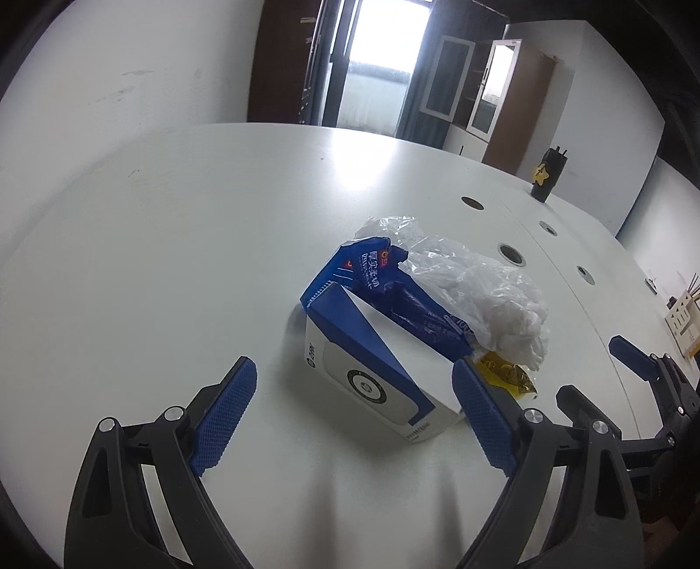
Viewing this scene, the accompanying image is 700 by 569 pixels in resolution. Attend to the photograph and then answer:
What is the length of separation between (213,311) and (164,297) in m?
0.06

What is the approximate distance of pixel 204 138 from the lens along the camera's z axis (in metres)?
0.61

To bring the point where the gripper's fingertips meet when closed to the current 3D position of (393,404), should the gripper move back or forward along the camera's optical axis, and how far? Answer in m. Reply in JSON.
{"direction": "forward", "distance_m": 0.036}

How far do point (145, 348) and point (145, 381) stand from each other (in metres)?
0.03

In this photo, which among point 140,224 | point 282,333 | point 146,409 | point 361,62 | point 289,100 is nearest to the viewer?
point 146,409

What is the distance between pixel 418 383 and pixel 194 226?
341 mm

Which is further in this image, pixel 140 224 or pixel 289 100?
pixel 289 100

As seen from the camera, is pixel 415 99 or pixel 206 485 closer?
pixel 206 485

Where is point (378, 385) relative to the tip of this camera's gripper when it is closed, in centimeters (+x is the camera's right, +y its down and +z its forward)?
(1.6, 2.7, 3.5)

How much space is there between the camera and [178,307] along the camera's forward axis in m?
0.23

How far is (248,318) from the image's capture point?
238 millimetres

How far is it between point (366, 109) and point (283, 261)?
3.23 m

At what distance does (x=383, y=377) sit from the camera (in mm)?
159

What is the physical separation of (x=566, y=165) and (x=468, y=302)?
246.8cm

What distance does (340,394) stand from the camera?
0.676 feet

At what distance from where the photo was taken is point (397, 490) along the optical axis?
15.6 centimetres

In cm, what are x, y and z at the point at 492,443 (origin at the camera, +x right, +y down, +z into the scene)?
(4.7, 5.2, 7.2)

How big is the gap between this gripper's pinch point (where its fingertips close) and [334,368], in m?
0.07

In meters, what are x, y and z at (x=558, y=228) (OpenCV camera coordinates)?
(0.625, -0.189, 0.635)

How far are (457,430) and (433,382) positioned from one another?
93 mm

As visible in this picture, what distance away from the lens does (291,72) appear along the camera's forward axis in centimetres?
153.5

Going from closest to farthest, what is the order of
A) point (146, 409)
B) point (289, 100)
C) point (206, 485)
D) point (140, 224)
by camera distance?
1. point (206, 485)
2. point (146, 409)
3. point (140, 224)
4. point (289, 100)

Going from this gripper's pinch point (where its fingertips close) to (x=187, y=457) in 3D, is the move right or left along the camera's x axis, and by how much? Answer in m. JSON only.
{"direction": "left", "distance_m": 0.050}

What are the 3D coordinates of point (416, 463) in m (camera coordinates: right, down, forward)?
(0.048, 0.134, 0.173)

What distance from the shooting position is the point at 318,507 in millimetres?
139

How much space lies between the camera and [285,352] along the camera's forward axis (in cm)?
22.3

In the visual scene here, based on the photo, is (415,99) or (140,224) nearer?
(140,224)
